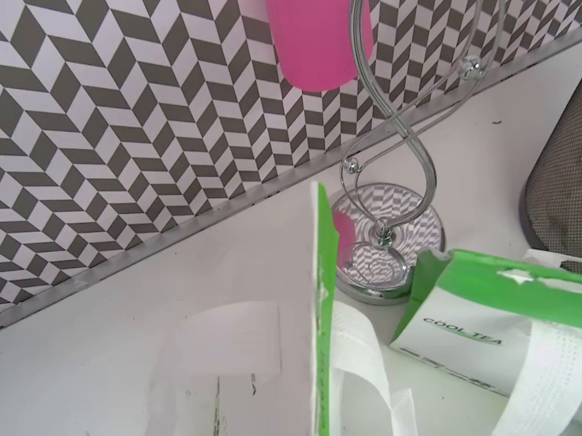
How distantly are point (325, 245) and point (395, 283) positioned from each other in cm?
31.5

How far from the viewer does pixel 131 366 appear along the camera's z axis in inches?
16.25

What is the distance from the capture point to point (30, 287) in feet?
1.543

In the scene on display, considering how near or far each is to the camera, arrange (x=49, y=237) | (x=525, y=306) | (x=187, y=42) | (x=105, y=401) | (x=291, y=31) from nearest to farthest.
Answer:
1. (x=525, y=306)
2. (x=291, y=31)
3. (x=187, y=42)
4. (x=105, y=401)
5. (x=49, y=237)

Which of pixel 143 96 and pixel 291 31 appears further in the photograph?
pixel 143 96

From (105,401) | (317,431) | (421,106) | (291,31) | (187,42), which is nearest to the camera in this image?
(317,431)

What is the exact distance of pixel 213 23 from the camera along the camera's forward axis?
36.0cm

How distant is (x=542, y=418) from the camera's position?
6.39 inches

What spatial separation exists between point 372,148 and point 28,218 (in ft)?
1.411

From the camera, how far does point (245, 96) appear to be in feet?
1.404

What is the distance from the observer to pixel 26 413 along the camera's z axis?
39.9 centimetres

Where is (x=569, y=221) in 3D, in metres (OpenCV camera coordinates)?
(0.273, 0.005, 0.358)

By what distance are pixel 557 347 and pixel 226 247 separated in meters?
0.384

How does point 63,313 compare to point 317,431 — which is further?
point 63,313

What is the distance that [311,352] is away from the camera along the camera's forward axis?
0.283 feet

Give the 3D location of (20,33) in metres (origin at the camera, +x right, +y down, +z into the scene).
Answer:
(-0.205, -0.127, 0.303)

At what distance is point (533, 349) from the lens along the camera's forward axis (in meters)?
0.156

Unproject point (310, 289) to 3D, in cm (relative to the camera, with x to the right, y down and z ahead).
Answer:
(0.5, 1.8, 9.5)

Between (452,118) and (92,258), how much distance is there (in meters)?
0.524

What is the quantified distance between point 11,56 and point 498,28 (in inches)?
20.62

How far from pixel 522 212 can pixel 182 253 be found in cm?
42.3

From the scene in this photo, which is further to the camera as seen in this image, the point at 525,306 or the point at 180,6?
the point at 180,6

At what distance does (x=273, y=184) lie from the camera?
0.522 metres
